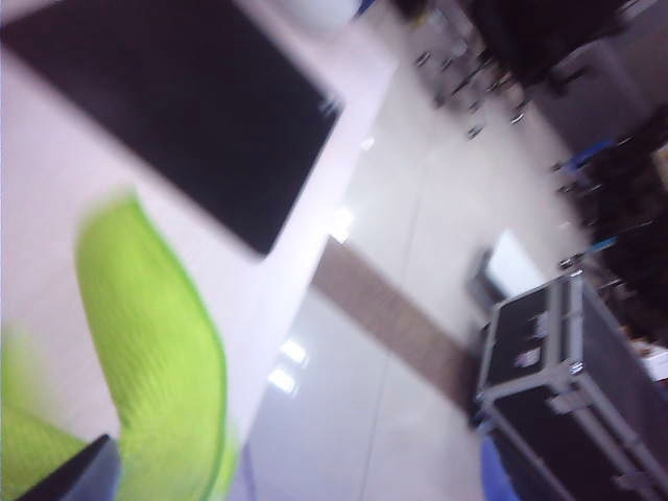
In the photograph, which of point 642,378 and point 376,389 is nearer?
point 376,389

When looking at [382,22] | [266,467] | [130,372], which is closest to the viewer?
[130,372]

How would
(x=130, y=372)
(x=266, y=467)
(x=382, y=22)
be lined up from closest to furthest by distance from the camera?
1. (x=130, y=372)
2. (x=266, y=467)
3. (x=382, y=22)

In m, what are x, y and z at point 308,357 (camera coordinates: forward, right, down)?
(1.409, -0.103, 0.315)

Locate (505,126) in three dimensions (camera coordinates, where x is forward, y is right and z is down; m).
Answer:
(3.820, 1.308, -1.005)

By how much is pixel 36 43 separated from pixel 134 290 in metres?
0.212

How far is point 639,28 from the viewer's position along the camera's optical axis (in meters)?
3.800

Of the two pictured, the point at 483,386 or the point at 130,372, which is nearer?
the point at 130,372

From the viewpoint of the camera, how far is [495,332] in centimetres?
195.0

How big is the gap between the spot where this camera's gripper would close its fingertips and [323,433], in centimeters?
131.7

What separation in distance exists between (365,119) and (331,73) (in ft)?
0.261

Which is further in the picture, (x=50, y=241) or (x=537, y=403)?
(x=537, y=403)

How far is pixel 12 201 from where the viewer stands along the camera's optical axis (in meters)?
0.309

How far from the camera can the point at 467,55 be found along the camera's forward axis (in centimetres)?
363.9

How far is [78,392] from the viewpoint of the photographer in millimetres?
289

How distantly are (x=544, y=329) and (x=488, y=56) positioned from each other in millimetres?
1755

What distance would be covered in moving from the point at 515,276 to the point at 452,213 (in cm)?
44.6

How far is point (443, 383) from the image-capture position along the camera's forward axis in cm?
179.3

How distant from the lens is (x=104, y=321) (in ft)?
1.025

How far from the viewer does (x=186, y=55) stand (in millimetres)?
479

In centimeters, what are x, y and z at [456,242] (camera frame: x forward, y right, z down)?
(238.1, 57.2, -4.6)

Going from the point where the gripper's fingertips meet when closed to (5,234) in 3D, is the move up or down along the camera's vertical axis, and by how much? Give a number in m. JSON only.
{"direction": "up", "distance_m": 0.049}

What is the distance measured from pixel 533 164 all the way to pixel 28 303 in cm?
408.2

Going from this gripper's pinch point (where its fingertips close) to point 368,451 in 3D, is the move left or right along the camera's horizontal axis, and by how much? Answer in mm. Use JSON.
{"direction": "right", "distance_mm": 86}

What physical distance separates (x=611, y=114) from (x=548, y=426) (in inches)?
142.68

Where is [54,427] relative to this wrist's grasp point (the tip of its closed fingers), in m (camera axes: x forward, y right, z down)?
(0.177, -0.156, 0.063)

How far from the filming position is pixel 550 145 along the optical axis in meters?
4.535
